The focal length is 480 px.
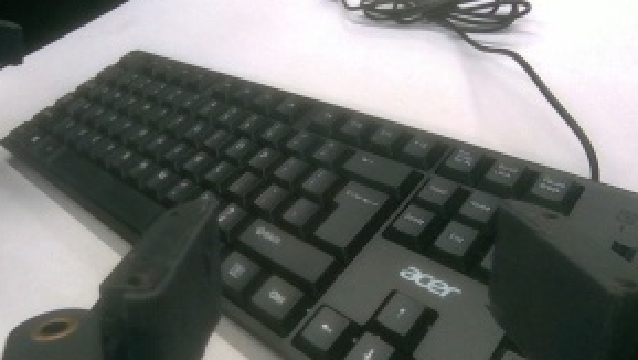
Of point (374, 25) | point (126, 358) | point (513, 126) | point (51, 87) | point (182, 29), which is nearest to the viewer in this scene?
point (126, 358)

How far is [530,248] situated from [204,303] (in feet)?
0.180

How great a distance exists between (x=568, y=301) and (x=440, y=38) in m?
0.305

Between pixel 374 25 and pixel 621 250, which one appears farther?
pixel 374 25

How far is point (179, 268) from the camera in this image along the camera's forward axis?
0.075 m

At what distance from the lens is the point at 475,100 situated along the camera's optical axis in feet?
0.922

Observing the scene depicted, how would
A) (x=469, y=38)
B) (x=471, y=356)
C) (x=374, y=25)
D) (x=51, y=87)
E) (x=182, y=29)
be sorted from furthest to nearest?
(x=182, y=29)
(x=51, y=87)
(x=374, y=25)
(x=469, y=38)
(x=471, y=356)

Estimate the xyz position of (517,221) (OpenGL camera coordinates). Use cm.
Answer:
(3.3, -0.7, -7.9)

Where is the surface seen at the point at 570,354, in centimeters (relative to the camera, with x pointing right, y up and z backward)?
(3.5, -2.4, -6.6)

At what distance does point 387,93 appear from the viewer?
0.306m

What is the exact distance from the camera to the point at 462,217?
0.629 ft

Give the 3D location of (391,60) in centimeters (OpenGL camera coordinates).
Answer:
(5.0, 8.2, -33.5)

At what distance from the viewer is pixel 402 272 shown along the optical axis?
182mm

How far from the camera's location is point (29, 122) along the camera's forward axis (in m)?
0.344

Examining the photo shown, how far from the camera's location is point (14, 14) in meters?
0.576

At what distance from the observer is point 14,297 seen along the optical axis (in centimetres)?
24.1

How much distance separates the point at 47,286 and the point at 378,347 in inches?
7.09

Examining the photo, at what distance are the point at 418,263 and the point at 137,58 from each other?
11.71 inches

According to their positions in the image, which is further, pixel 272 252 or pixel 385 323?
pixel 272 252

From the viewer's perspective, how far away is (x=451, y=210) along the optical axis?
197 mm

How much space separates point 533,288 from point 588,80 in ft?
0.789

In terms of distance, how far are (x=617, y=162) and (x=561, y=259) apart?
187mm

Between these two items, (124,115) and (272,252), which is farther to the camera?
(124,115)
